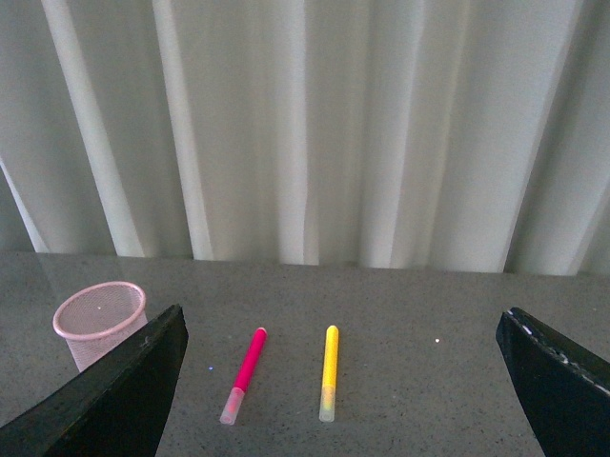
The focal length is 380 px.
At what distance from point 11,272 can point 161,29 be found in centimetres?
48.5

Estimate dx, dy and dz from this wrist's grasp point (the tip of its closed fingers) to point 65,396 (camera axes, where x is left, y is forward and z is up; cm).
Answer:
(5.0, -3.4, -0.7)

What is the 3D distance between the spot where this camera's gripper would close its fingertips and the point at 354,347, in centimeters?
41.0

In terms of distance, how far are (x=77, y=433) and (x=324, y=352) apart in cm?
43.7

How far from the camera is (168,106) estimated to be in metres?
0.582

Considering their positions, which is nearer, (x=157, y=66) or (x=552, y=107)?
(x=552, y=107)

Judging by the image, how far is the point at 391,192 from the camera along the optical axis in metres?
0.586

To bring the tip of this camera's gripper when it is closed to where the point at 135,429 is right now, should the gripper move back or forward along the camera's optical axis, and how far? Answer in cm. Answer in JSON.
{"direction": "back", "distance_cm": 2.3}

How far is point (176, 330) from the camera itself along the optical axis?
0.307 feet

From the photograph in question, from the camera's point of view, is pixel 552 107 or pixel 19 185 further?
pixel 19 185

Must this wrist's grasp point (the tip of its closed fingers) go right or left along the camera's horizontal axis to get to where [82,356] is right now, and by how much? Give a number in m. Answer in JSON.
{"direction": "left", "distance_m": 0.233}

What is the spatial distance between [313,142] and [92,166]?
0.350 meters

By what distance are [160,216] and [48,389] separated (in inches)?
12.96

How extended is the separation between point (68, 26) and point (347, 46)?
1.205ft

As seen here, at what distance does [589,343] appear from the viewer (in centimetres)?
49.0

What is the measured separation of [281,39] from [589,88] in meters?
0.421

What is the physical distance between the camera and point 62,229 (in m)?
0.701

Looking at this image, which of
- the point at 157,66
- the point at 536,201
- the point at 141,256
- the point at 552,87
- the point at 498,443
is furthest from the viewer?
the point at 141,256

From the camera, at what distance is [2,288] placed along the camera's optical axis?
0.603 meters

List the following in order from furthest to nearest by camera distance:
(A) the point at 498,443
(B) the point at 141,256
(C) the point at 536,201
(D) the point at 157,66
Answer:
1. (B) the point at 141,256
2. (C) the point at 536,201
3. (D) the point at 157,66
4. (A) the point at 498,443

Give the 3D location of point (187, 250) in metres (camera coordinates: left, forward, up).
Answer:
(0.227, 0.730, -0.034)

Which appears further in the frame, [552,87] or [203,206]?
[203,206]

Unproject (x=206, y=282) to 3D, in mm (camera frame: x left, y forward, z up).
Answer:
(161, 617, -80)

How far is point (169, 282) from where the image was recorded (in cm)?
61.7

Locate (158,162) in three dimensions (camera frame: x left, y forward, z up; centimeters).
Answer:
(24.6, 63.6, 11.9)

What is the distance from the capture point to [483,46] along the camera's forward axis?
1.625 ft

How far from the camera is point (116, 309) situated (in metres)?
0.445
